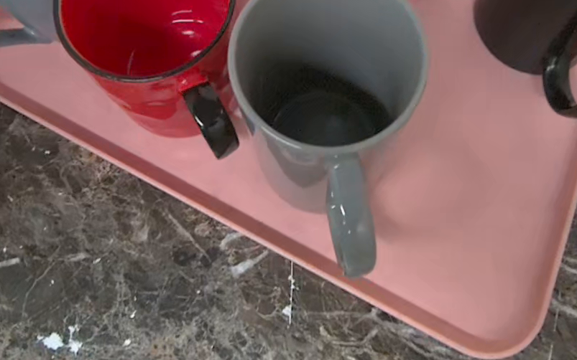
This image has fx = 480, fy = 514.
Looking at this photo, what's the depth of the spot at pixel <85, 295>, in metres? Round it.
~0.28 m
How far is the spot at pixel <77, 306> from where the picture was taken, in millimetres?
~282 mm
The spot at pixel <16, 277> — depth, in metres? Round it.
~0.29 m
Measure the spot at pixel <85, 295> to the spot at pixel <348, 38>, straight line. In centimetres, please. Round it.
~20 cm
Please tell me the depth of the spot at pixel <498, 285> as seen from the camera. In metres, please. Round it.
~0.27 m
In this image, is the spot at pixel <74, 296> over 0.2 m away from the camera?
yep
